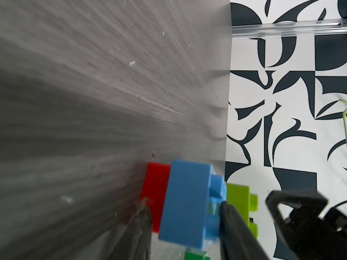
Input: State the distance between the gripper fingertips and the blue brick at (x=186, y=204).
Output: 0.014 metres
